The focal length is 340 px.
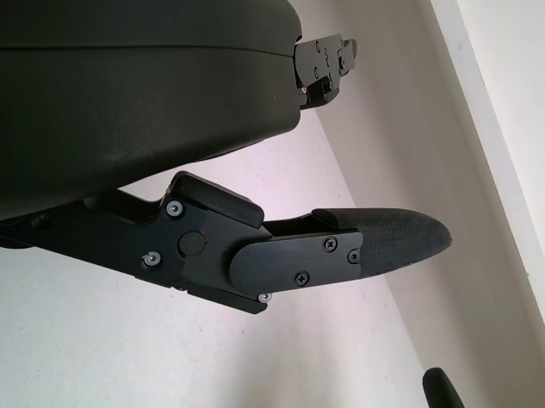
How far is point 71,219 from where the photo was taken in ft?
0.227

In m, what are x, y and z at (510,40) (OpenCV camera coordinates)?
(0.307, -0.210, 0.431)

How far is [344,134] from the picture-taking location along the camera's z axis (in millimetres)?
530

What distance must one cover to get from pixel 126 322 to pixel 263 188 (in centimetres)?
18.3

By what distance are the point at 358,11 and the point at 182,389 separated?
50.8cm

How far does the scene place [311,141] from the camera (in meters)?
0.471

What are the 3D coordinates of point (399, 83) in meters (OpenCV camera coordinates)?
(0.185, -0.175, 0.486)

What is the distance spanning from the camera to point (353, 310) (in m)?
0.410

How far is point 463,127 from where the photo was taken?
18.62 inches

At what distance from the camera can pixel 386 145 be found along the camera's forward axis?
1.698ft

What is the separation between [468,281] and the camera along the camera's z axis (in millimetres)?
543

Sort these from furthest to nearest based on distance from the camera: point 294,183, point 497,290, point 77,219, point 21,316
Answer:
point 497,290 → point 294,183 → point 21,316 → point 77,219

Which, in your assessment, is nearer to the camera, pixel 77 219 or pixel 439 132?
pixel 77 219

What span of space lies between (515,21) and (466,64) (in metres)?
0.081

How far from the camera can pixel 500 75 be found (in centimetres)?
44.2

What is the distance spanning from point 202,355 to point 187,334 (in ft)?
0.058

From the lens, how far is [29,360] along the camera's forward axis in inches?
5.21

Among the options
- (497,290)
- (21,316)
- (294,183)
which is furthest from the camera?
(497,290)

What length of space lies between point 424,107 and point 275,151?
256mm

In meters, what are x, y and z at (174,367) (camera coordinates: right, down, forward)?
(-0.054, 0.090, 0.186)

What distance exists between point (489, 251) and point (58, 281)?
1.858ft

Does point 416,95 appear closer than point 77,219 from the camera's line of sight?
No

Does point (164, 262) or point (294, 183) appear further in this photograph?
point (294, 183)
